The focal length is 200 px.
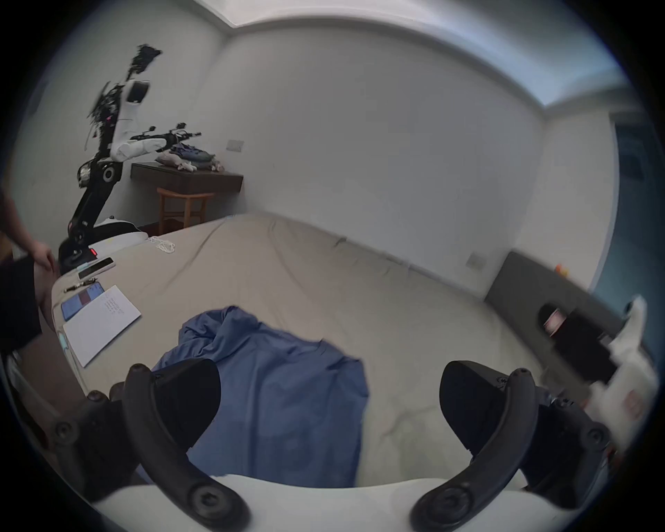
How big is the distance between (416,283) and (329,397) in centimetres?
87.9

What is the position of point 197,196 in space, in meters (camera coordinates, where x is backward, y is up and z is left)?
(-1.079, 0.474, 0.917)

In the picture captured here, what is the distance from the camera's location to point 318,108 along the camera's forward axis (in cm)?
112.0

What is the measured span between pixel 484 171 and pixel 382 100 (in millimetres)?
909

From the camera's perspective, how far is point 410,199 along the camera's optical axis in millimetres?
1268

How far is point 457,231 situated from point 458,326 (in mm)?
847

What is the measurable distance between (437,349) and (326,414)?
44.7 cm

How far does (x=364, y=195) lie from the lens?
1311 millimetres

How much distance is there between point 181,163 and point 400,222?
157.3cm

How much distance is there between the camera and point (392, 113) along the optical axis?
1.06 meters

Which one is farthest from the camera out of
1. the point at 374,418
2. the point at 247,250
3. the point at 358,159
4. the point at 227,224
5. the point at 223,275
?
the point at 358,159

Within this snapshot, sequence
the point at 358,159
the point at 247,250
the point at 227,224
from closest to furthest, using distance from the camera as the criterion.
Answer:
the point at 247,250 < the point at 227,224 < the point at 358,159

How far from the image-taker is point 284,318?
49.1cm

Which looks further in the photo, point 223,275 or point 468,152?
point 468,152

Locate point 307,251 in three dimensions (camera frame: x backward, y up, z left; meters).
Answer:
(-0.951, 0.074, 0.122)

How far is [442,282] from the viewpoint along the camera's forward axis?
1.25 meters

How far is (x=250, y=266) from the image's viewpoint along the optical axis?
0.66m

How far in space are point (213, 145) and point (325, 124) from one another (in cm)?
101.4

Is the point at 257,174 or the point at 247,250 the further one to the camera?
the point at 257,174

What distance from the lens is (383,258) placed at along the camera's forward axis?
50.12 inches

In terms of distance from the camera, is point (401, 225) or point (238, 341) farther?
point (401, 225)

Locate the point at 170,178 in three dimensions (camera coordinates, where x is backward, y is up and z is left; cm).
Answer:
(-87.8, 55.3, 102.2)

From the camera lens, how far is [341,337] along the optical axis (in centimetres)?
49.6
